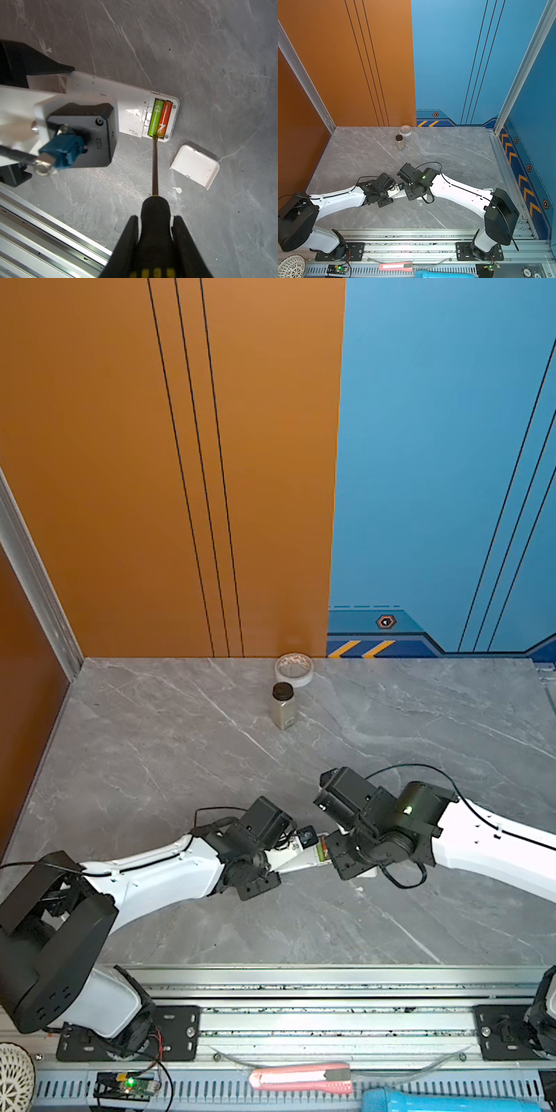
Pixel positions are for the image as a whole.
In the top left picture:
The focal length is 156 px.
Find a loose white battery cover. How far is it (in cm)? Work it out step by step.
Position in the image: (195, 165)
Opposite edges: (176, 155), (215, 177)
Apparent size = sqrt((215 - 176)^2 + (177 - 155)^2) = 45 px
True size: about 5.9 cm
Distance = focal length * true size / apparent size = 156 * 5.9 / 45 = 20.5 cm
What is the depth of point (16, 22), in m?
0.212
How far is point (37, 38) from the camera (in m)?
0.212
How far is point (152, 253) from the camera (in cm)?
6.6
